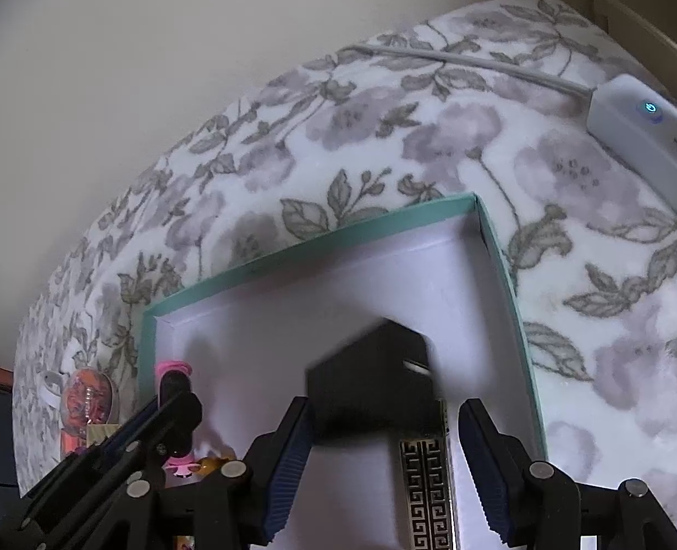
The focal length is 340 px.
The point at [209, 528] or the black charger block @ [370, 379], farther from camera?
The black charger block @ [370, 379]

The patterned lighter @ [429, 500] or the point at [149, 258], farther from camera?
The point at [149, 258]

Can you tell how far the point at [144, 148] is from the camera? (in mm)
~369 millimetres

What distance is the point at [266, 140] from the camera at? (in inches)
~10.6 inches

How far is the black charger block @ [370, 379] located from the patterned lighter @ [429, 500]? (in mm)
~57 millimetres

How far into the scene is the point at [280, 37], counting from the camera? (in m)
~0.290 metres

